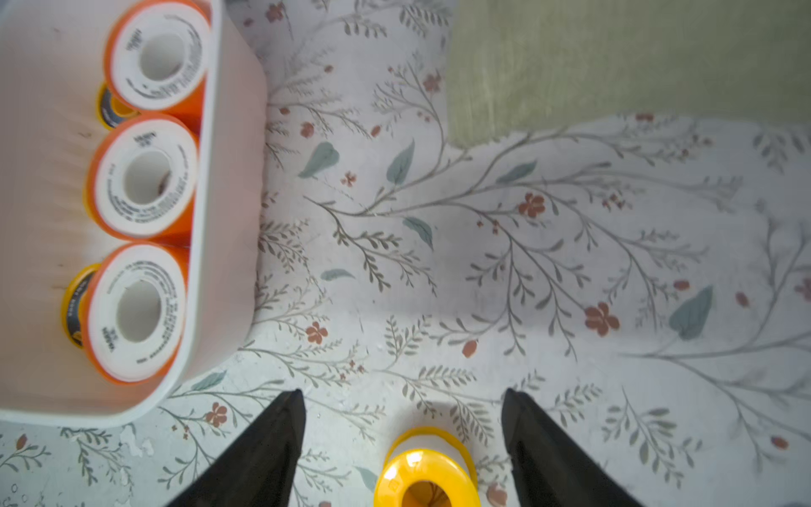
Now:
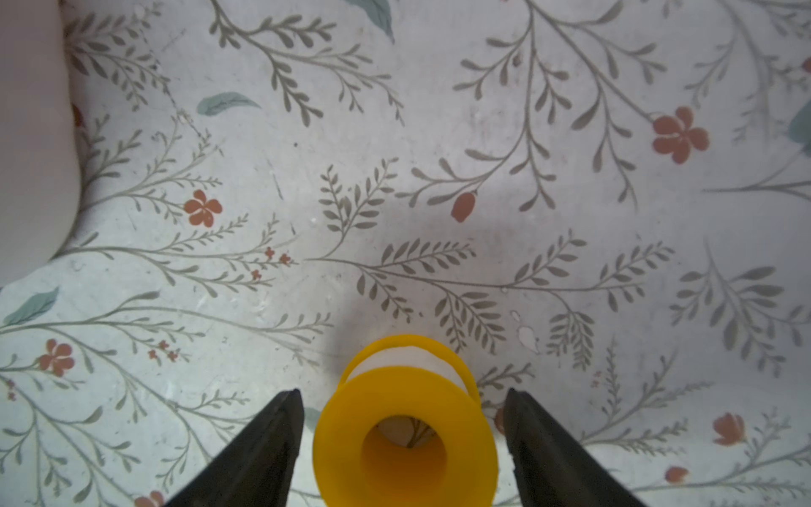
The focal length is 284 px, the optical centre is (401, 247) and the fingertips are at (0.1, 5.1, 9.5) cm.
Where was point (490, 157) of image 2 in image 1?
[486, 320]
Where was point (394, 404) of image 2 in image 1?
[422, 472]
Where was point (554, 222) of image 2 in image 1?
[525, 364]
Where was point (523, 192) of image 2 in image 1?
[506, 343]
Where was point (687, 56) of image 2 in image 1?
[603, 273]
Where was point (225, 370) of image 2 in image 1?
[316, 436]
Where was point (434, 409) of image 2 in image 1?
[445, 479]
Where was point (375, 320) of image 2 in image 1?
[412, 414]
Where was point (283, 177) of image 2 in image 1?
[364, 319]
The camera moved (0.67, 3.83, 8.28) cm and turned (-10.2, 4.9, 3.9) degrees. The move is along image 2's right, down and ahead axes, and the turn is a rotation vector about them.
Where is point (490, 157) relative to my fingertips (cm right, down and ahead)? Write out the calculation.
Match in image 1: (486, 320)
Lens distortion: small, but non-square pixels can throw off triangulation
Depth ≈ 10.6 cm
Right of the camera ≈ 3.3 cm
Down from the camera ≈ -3.2 cm
From the fingertips = (right, down, depth) - fingertips = (3.3, -3.2, 10.6) - (0.1, 5.1, 9.5) = (3.2, -8.3, 1.1) cm
Between the fingers? no
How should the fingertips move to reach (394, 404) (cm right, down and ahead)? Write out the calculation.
Match in image 1: (422, 472)
Lens distortion: small, but non-square pixels can throw off triangulation
Depth ≈ 7.9 cm
Right of the camera ≈ -0.2 cm
Down from the camera ≈ 4.1 cm
From the fingertips = (right, down, depth) - fingertips = (-0.2, 4.1, 7.9) - (0.1, 5.1, 9.5) = (-0.3, -1.0, -1.6) cm
Between the fingers? maybe
